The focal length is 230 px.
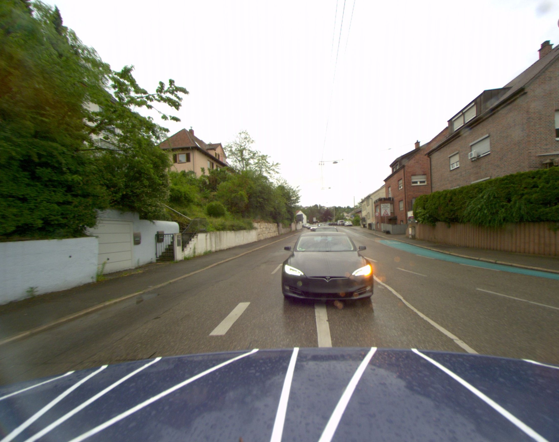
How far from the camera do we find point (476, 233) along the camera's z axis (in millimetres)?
12817

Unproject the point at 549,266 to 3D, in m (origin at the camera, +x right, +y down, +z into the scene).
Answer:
(10.62, 1.77, 8.15)

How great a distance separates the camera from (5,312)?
5.58 meters

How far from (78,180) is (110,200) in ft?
6.76

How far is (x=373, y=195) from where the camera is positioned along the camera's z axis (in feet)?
143

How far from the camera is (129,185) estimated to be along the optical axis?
982 centimetres

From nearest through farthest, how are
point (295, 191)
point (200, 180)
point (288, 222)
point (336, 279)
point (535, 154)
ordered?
point (336, 279) → point (535, 154) → point (200, 180) → point (288, 222) → point (295, 191)

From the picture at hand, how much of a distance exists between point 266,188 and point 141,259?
20294mm

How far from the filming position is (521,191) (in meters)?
10.2

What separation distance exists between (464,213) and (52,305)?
60.2 ft

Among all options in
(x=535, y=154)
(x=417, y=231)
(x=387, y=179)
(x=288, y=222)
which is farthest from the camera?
(x=288, y=222)

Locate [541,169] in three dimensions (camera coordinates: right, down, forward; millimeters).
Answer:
(14231, -2828, 11555)

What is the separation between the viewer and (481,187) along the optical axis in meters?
12.1

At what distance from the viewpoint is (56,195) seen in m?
6.72

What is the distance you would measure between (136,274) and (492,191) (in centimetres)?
1726

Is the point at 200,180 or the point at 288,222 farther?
the point at 288,222

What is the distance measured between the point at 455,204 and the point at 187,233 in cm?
1735

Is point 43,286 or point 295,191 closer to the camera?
point 43,286

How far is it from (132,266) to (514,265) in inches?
647

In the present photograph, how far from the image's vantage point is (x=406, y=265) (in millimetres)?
9288

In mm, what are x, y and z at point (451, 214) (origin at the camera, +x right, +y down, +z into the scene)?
(11206, -447, 14177)

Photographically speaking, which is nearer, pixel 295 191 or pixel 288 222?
pixel 288 222

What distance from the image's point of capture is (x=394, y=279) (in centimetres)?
692
